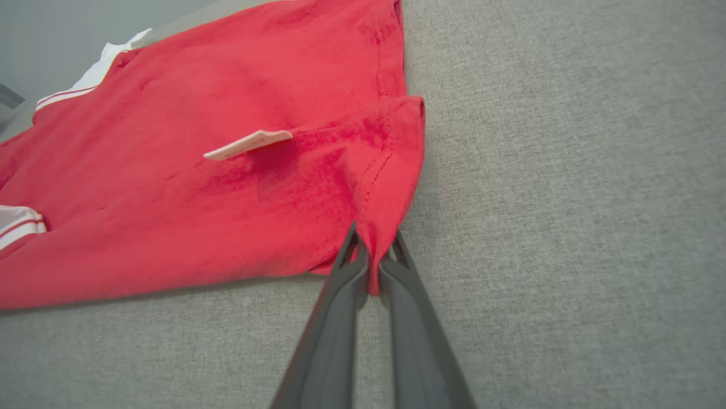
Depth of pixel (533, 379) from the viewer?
3.7 inches
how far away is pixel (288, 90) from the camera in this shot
6.7 inches
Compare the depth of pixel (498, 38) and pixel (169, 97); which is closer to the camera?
pixel (498, 38)
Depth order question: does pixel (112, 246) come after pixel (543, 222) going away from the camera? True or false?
true
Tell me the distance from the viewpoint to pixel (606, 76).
5.1 inches
